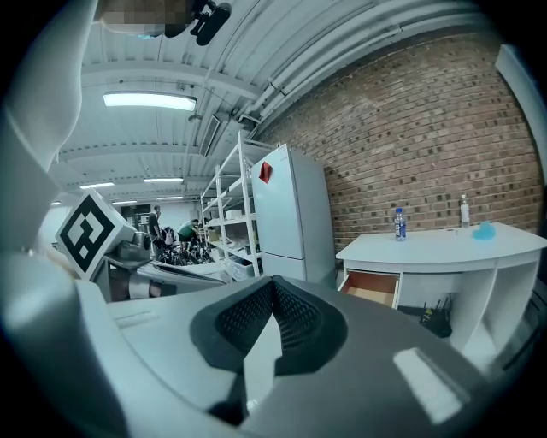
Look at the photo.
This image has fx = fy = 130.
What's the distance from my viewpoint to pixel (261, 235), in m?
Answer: Approximately 1.201 meters.
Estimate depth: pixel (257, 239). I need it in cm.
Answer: Approximately 144.5 centimeters.
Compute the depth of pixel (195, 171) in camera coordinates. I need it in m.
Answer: Approximately 3.819 meters.
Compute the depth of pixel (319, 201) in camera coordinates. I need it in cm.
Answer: Approximately 110.3 centimeters.
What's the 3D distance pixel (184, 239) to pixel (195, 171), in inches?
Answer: Approximately 94.5 inches.
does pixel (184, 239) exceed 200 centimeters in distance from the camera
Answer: Yes.
